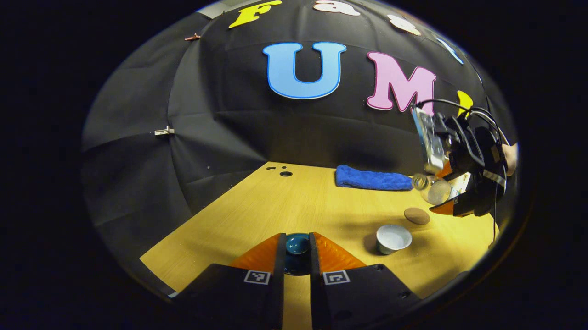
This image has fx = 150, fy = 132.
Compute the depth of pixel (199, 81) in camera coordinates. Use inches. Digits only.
19.3
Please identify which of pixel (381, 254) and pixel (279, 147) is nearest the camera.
pixel (381, 254)
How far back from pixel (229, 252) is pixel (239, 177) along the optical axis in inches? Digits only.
22.4
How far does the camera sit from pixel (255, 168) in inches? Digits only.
32.4
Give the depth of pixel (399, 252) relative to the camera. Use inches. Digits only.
8.5
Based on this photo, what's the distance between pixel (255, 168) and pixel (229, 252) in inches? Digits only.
24.9
